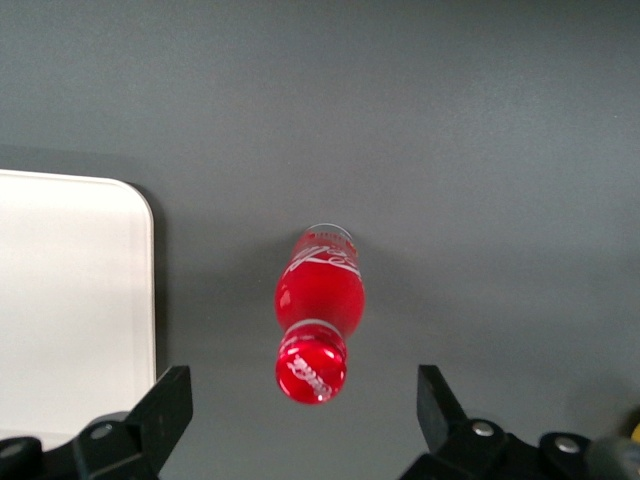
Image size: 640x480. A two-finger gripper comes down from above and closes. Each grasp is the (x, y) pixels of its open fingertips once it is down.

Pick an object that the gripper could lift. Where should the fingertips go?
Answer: [[258, 334], [367, 341]]

